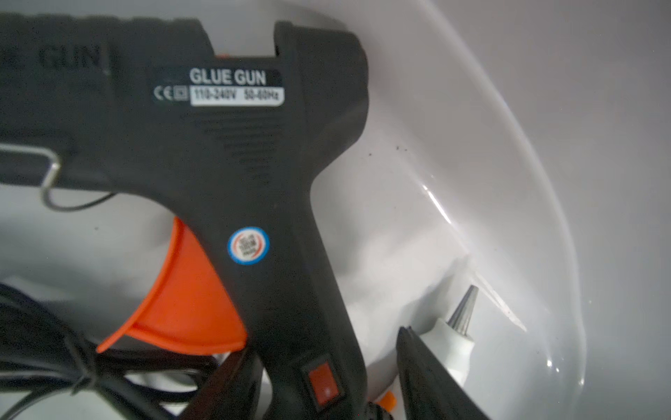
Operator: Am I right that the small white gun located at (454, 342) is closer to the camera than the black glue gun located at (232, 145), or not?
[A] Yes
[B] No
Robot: B
